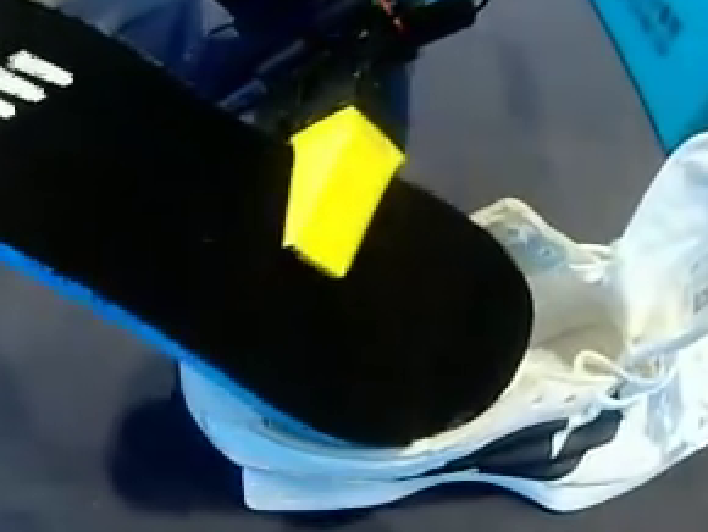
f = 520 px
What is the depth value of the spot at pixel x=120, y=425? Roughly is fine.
0.25 m
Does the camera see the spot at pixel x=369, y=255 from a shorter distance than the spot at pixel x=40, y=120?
nope
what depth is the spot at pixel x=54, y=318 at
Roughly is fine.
0.28 m
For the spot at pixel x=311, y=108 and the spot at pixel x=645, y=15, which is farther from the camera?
the spot at pixel x=645, y=15
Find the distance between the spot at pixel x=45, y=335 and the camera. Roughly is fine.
0.27 m
